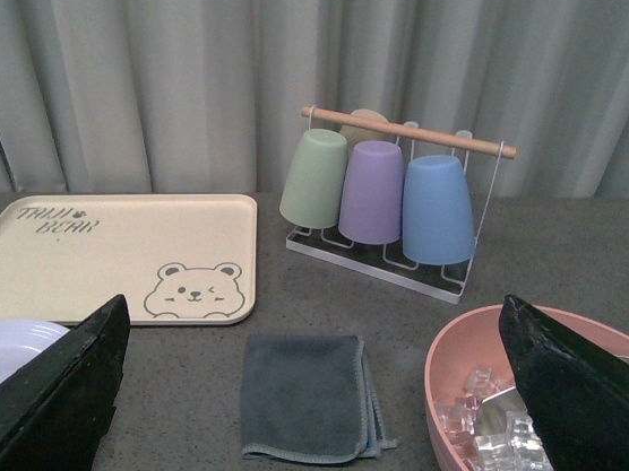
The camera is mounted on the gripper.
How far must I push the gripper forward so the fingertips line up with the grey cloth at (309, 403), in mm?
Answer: 181 mm
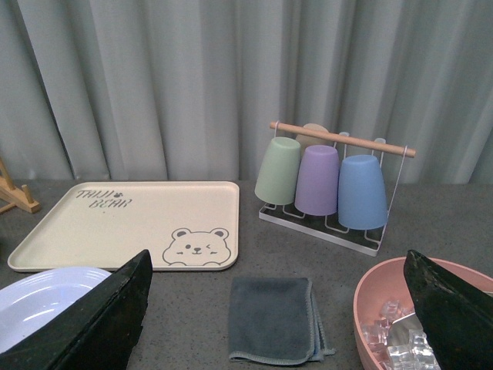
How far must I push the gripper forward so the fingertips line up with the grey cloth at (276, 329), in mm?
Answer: 173 mm
